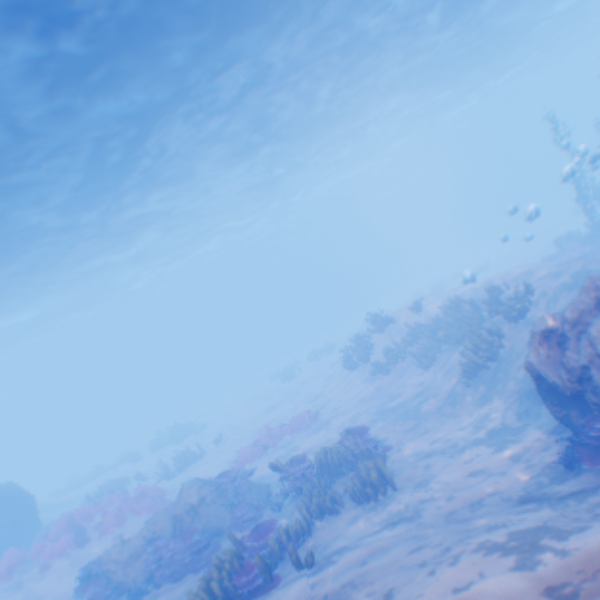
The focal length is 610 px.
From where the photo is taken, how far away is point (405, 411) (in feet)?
65.6

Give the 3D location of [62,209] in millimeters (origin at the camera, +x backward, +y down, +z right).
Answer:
(-27146, -3510, -9962)

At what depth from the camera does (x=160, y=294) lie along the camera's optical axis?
7815 cm

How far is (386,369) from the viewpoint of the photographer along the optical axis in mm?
24974

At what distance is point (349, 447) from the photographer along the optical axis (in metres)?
16.6

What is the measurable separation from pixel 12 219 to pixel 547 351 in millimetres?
21334

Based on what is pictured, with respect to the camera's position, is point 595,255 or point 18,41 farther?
point 595,255

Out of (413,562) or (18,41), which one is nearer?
(413,562)

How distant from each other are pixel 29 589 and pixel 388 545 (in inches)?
607

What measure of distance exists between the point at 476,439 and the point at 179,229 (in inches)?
1325

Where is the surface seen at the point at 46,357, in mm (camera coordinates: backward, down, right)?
(-79682, 7935, -32545)

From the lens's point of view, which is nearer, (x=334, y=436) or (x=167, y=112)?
(x=334, y=436)

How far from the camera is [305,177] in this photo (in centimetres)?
5191

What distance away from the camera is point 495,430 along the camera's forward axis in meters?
14.4

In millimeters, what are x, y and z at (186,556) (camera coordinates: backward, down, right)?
(-15386, 6845, -3008)

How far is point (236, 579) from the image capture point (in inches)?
430

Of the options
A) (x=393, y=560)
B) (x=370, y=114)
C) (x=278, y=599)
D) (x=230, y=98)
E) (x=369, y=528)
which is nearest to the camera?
(x=393, y=560)

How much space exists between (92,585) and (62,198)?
52.4 ft

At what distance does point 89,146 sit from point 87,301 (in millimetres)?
33848

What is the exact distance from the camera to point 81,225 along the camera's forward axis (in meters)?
30.8

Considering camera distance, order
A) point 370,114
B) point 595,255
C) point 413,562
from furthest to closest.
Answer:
point 370,114
point 595,255
point 413,562

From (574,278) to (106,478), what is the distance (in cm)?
3465

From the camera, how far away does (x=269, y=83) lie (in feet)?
85.5
